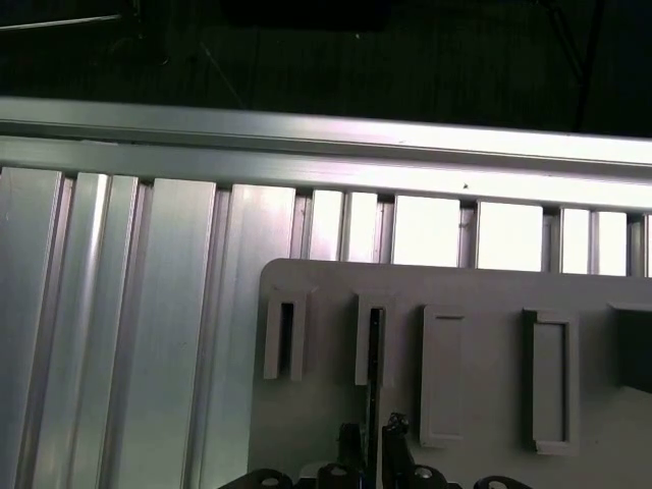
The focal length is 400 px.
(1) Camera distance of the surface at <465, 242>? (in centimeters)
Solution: Around 19.4 centimeters
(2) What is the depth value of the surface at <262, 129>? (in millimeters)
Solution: Around 194 millimeters
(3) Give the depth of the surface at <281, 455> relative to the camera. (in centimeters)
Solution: Around 18.0 centimeters
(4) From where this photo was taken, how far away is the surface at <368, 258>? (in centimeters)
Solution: Around 19.1 centimeters
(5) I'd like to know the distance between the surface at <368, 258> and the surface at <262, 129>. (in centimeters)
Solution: Around 8.0 centimeters
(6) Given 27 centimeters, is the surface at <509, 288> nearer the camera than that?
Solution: Yes
